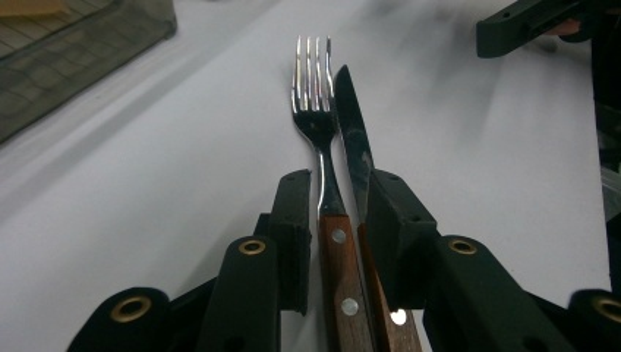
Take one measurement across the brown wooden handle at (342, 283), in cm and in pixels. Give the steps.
Real size ≈ 1.4 cm
Edges: (324, 286), (360, 281)
Apparent size = √((360 − 324)² + (286 − 281)²) = 36 px
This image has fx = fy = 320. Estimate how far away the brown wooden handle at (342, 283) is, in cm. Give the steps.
Distance = focal length × real size ÷ apparent size = 320 × 1.4 ÷ 36 = 12.4 cm
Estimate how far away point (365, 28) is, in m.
0.232
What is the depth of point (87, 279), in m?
0.113
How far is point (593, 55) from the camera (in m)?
0.265
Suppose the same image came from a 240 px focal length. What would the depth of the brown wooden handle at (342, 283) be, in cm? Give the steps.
Distance = focal length × real size ÷ apparent size = 240 × 1.4 ÷ 36 = 9.3 cm
